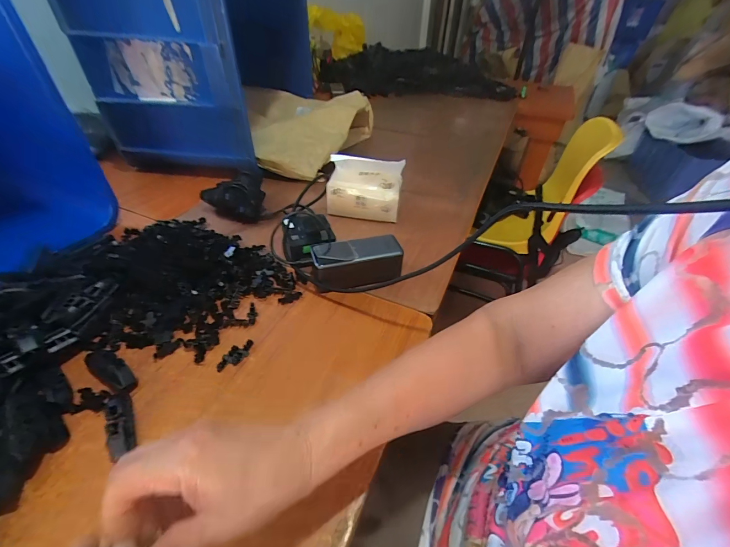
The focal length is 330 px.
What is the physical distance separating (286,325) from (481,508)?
0.285 metres

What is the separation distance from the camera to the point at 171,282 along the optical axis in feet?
1.459

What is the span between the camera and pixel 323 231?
1.629ft

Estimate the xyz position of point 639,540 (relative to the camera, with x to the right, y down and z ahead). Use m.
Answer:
(0.132, 0.128, 0.158)

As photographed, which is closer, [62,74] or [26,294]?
[26,294]

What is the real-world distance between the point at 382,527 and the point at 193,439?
27.0cm

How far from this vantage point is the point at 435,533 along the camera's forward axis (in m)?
0.345

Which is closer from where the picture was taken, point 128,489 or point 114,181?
point 128,489

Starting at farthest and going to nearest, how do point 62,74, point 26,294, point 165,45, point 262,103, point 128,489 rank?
1. point 262,103
2. point 62,74
3. point 165,45
4. point 26,294
5. point 128,489

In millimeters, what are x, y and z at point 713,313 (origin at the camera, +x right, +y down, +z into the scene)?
(188, 22, 178)

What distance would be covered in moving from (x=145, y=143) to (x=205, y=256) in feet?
1.395

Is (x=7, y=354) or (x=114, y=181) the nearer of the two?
(x=7, y=354)

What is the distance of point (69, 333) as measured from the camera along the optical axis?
0.383m

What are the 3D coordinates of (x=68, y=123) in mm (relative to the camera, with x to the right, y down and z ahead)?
(-445, -225, 494)

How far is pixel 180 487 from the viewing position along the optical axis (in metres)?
0.200

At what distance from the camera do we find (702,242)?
0.571ft

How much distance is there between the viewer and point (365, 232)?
0.614 metres

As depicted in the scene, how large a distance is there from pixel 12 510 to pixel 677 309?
52.0 centimetres

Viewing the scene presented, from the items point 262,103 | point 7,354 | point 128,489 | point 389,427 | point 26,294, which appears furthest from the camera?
point 262,103

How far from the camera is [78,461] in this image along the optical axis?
12.12 inches

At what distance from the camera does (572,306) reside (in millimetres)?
255

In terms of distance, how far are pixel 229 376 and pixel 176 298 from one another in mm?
140

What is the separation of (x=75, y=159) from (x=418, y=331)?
61.1 cm
